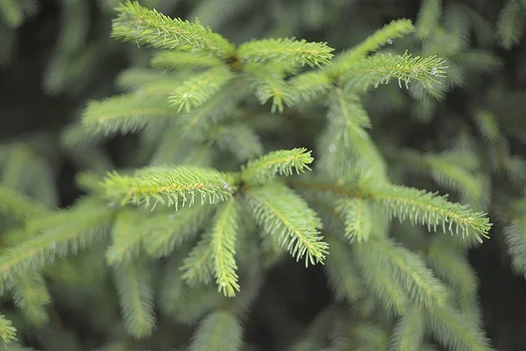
Which has the larger depth value, the spruce sprig at (170, 186) or the fir tree branch at (413, 207)? Tell me briefly.

The fir tree branch, by depth.

Can you tell how far the spot at pixel (95, 282) is from the camera? A rough figure will do. Tell me briefly.

About 48 cm from the camera.

Quick one: depth of the spot at pixel (20, 213)? A rough figure will do. Answer in a sentence.

The spot at pixel (20, 213) sits about 45 cm away.

